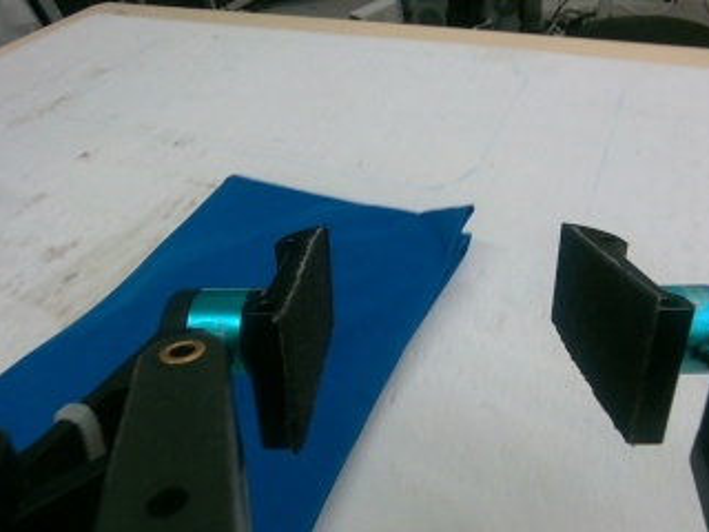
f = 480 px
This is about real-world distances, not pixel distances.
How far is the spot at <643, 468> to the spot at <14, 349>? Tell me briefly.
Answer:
Looks like 29.7 centimetres.
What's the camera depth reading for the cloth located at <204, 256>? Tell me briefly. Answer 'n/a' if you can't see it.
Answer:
Maybe 27.4 centimetres.
